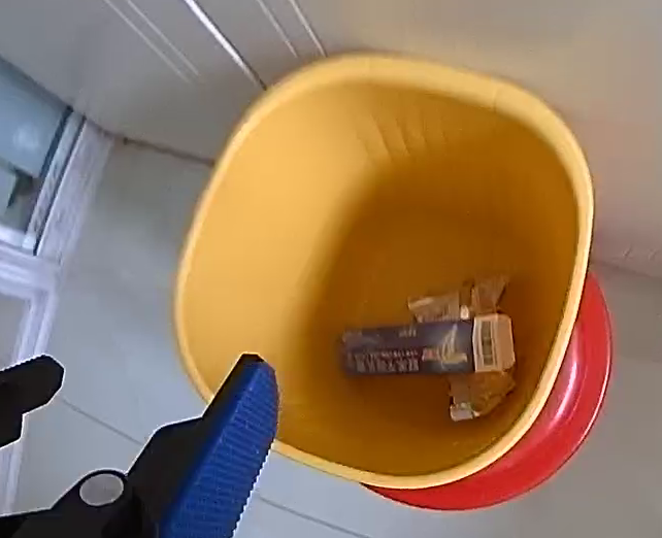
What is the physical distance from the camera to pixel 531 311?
44.4 cm

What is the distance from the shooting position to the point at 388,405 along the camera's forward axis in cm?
49.8

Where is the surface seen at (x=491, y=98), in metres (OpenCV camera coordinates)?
(0.083, -0.090, 0.317)

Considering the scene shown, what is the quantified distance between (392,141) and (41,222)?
0.728 m

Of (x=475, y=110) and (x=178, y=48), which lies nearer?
(x=475, y=110)

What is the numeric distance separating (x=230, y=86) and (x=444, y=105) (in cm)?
23.4

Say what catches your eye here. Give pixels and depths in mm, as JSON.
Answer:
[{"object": "yellow bin", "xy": [213, 226], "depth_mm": 369}, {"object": "blue box", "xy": [409, 351], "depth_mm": 473}]

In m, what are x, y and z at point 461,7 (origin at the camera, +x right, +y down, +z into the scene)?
(0.057, -0.120, 0.269)

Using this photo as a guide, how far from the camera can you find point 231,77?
0.492 metres

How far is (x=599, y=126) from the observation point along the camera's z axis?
1.094ft

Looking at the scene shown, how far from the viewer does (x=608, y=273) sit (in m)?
0.728

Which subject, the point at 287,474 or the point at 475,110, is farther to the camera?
the point at 287,474

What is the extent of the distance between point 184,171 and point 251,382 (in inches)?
34.31

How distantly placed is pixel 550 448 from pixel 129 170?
75.6 cm

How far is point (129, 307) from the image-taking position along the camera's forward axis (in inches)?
36.71

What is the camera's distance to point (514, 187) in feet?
1.304

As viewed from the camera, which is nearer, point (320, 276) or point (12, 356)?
point (320, 276)

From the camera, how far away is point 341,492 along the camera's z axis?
0.791 m
